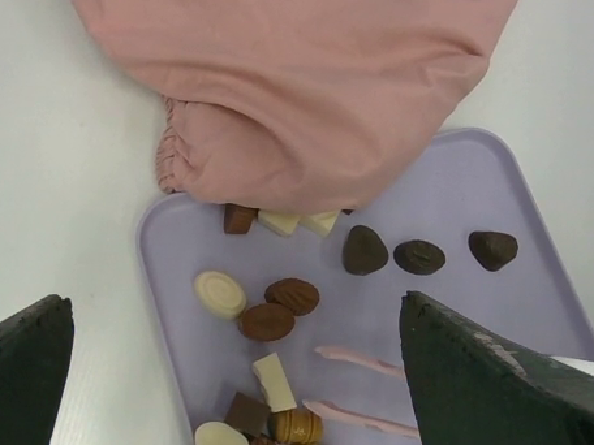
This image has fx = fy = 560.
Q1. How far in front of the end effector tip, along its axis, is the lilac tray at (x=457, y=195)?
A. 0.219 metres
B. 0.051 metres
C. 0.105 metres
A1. A

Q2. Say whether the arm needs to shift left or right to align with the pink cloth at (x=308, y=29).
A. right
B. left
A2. A

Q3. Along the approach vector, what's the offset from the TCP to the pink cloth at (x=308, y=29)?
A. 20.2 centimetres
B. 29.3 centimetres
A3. B

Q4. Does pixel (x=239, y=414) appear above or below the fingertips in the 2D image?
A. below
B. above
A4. A

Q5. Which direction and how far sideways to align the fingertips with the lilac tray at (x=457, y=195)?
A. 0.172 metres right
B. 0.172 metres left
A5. A

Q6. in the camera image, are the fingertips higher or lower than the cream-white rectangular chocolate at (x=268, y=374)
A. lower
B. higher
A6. B

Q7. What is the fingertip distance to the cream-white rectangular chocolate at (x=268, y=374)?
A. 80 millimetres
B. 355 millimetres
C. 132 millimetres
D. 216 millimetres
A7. D

